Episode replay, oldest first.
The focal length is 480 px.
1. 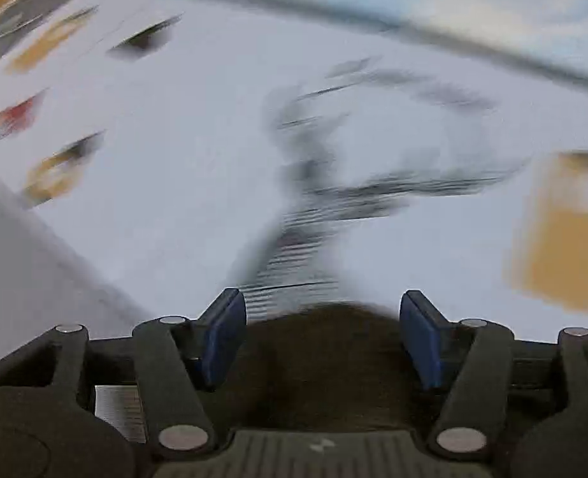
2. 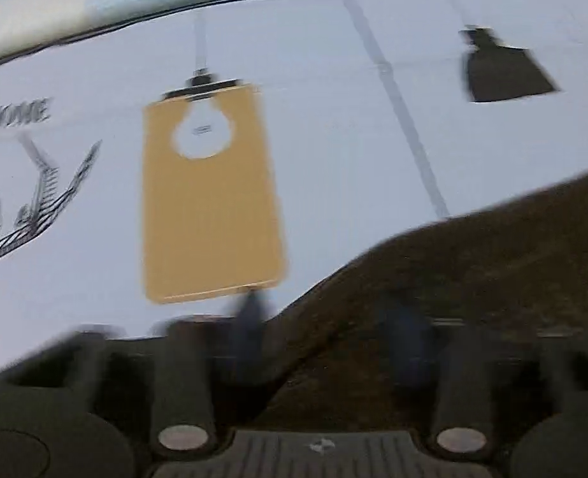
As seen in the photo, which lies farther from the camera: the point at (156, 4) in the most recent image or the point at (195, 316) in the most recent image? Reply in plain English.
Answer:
the point at (156, 4) in the most recent image
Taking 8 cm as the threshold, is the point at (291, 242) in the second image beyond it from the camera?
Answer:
Yes
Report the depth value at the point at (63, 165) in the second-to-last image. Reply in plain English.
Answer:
36.0 cm from the camera.
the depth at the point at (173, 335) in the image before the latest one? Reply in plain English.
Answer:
It's 10.1 cm away.
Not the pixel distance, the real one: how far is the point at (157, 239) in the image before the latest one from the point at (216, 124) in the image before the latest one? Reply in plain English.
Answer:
Around 10.6 cm.
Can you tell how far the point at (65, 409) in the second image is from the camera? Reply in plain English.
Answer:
6.7 cm or so.
